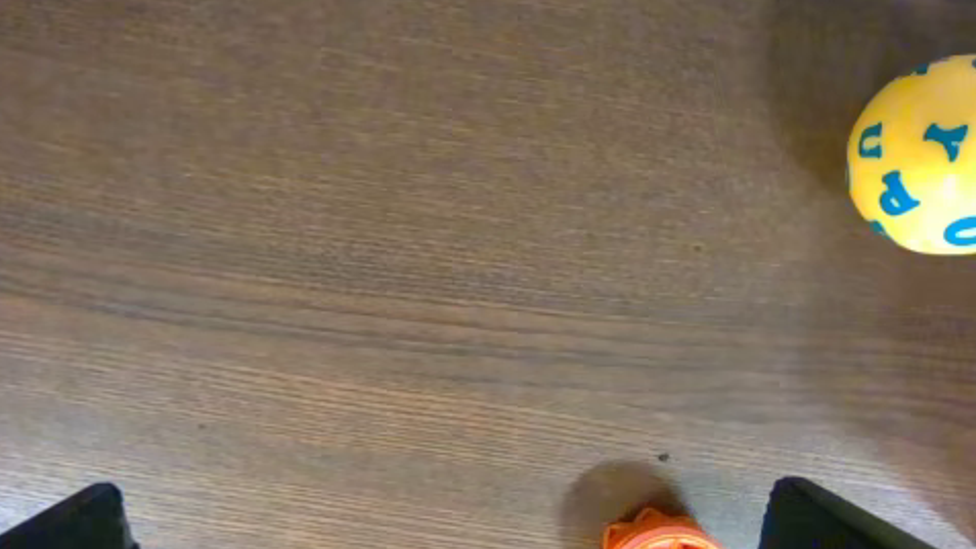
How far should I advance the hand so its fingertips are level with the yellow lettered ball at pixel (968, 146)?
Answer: The yellow lettered ball at pixel (968, 146) is 12.7 cm ahead.
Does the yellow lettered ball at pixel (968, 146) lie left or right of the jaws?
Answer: Right, judging by the image.
